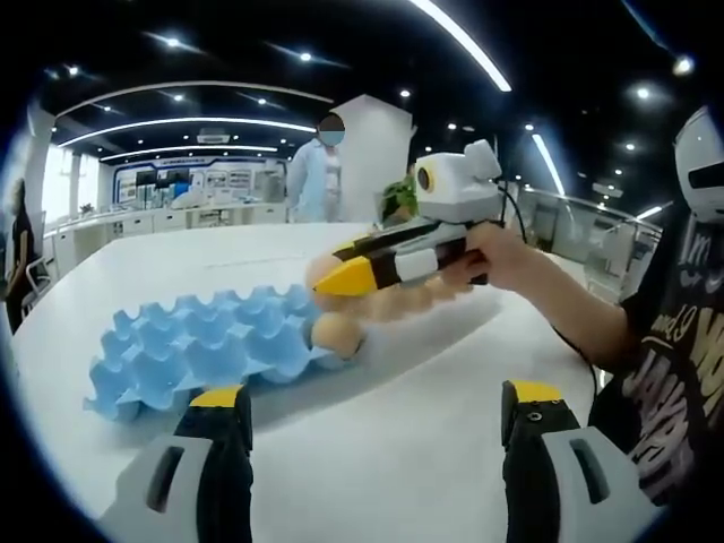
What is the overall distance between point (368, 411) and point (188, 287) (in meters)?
0.33

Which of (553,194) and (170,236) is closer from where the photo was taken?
(170,236)

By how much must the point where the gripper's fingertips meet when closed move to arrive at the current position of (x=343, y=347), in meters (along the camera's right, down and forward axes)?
(-0.018, 0.000, 0.042)

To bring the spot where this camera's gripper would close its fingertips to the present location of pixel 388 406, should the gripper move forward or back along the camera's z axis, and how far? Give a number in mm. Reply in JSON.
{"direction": "forward", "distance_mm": 31}

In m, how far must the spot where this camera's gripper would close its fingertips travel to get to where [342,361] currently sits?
0.05

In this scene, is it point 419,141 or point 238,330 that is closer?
point 238,330

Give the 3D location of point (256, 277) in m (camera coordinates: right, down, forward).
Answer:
(-0.197, 0.001, 0.375)

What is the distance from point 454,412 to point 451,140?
198.70 inches

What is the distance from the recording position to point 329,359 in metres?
0.16

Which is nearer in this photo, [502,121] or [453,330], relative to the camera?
[453,330]

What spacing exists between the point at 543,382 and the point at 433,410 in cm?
12.5

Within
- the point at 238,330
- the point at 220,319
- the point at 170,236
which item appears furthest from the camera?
the point at 170,236

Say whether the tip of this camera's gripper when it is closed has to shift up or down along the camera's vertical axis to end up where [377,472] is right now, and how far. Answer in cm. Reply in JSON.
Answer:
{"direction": "down", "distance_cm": 5.9}

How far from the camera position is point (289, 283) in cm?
36.7

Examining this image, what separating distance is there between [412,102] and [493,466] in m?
4.42

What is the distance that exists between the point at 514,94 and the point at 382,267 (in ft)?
12.89

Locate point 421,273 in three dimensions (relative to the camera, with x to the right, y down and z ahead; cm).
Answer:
(4.0, -0.3, 19.3)

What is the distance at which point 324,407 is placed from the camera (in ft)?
0.48

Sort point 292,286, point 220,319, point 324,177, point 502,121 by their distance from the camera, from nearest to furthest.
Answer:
1. point 220,319
2. point 292,286
3. point 324,177
4. point 502,121

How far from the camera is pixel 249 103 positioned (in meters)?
3.10

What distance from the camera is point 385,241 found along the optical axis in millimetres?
243

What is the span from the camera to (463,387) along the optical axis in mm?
177

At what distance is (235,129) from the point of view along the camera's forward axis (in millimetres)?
4202

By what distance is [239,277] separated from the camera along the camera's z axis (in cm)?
36.6

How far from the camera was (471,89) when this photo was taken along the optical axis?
2528mm

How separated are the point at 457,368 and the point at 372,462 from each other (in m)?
0.13

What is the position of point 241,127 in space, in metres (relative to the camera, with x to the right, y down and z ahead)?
(-3.024, -3.471, 4.150)
